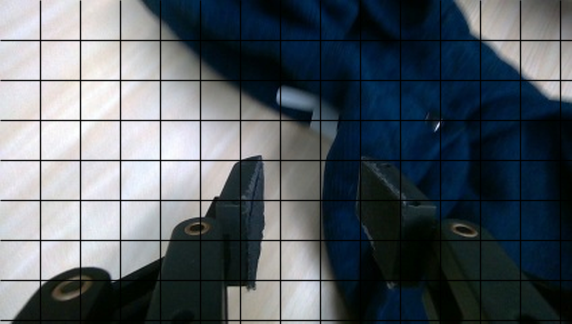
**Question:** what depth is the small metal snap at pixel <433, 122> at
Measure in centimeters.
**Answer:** 17.9

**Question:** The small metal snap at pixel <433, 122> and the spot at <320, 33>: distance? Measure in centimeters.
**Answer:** 8.7

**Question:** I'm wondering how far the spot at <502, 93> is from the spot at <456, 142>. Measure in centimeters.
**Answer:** 4.6

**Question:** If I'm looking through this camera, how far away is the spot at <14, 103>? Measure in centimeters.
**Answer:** 16.2

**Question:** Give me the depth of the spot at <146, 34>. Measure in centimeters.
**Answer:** 18.6

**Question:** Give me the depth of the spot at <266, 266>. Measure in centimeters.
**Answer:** 16.0

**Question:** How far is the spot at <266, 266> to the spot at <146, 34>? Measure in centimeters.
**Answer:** 16.1

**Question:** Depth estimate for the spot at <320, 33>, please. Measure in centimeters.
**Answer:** 16.7

